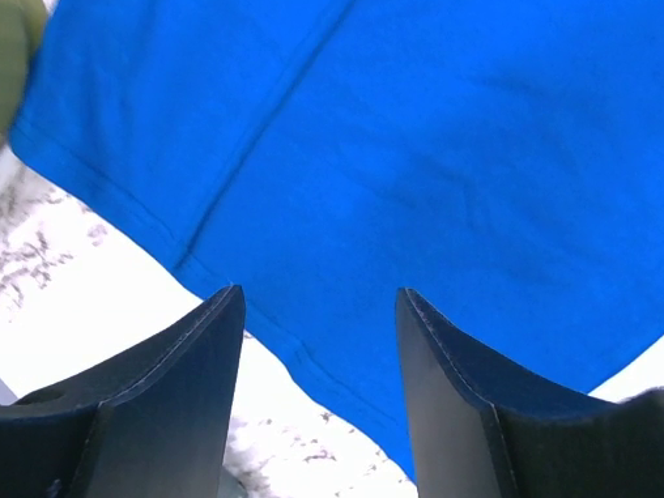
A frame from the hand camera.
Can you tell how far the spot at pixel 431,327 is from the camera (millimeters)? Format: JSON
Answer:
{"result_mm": 109}
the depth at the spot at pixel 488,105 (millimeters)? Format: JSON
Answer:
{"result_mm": 229}
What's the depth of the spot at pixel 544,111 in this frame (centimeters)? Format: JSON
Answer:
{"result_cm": 22.4}
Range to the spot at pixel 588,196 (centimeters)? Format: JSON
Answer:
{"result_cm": 23.0}
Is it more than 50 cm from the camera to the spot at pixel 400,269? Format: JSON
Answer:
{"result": false}
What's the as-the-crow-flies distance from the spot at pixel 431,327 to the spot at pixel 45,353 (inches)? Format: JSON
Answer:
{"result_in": 12.3}
